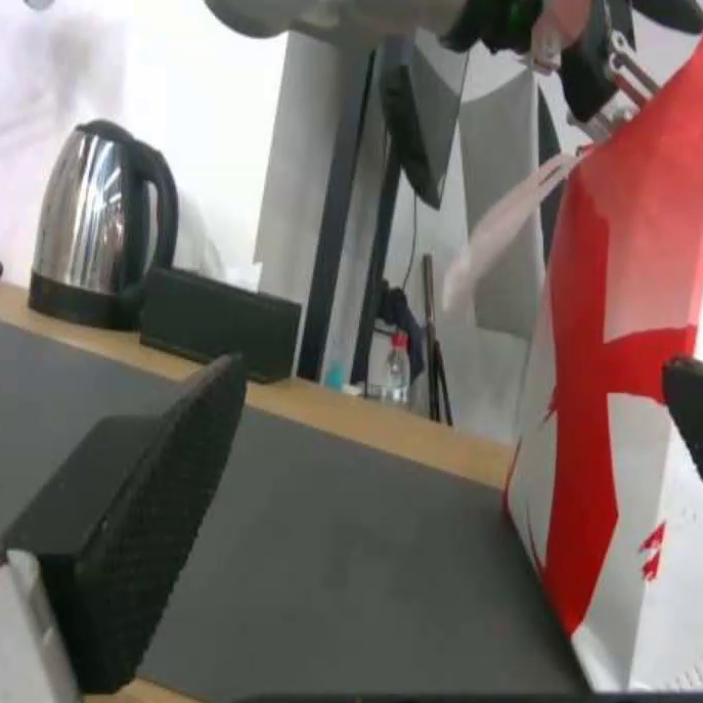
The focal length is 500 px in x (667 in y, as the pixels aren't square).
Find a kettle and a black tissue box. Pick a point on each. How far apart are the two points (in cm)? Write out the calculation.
Kettle: at (92, 262), depth ≈ 77.1 cm
Black tissue box: at (198, 318), depth ≈ 76.4 cm
Gap across the image ≈ 18.2 cm
Depth gap = 77.1 - 76.4 = 0.7 cm
Distance = √(gap across the image² + depth gap²) = √(18.2² + 0.7²) = 18.2 cm
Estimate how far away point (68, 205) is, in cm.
75.6
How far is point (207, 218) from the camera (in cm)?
87.8
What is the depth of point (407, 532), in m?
0.445
